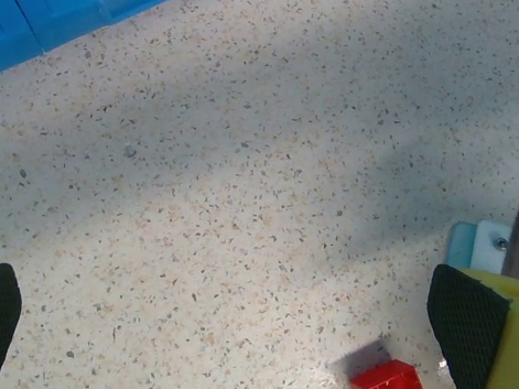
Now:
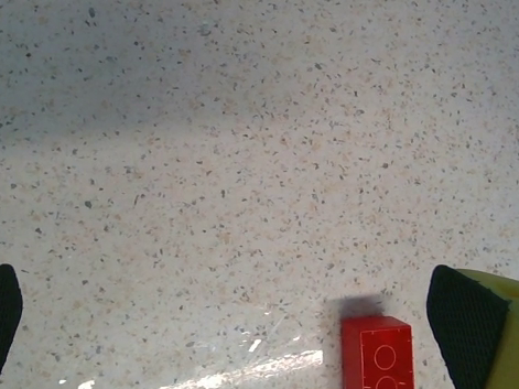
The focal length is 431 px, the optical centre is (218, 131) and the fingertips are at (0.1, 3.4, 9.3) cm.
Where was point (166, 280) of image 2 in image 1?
out of view
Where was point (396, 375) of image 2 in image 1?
out of view
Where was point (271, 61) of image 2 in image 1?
[200, 156]
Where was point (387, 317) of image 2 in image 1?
[393, 362]
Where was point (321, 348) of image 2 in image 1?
out of view
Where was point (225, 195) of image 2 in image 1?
[196, 298]
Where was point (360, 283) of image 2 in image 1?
[356, 336]
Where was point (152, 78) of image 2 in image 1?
[95, 213]
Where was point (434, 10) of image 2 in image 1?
[334, 55]
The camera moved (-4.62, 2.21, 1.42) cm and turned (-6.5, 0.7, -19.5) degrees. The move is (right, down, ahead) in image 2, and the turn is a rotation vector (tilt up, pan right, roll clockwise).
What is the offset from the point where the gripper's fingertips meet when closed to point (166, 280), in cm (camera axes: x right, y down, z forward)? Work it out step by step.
In image 1: out of view, so can't triangulate
Depth: about 23.1 cm
Right of the camera = (x - centre x) * depth / focal length = (166 - 218) * 23.1 / 431 = -2.8 cm
Down from the camera = (y - centre y) * depth / focal length = (280 - 131) * 23.1 / 431 = 8.0 cm
From the fingertips = (right, down, depth) - fingertips = (-2.8, 8.0, 23.1) - (0.1, 3.4, 9.3) = (-2.9, 4.6, 13.8) cm
Between the fingers? no
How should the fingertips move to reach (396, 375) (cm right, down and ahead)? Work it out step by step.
In image 1: out of view, so can't triangulate
Depth: about 22.9 cm
Right of the camera: about 9.6 cm
Down from the camera: about 13.1 cm
From the fingertips = (right, down, depth) - fingertips = (9.6, 13.1, 22.9) - (0.1, 3.4, 9.3) = (9.5, 9.7, 13.6) cm
Between the fingers? no
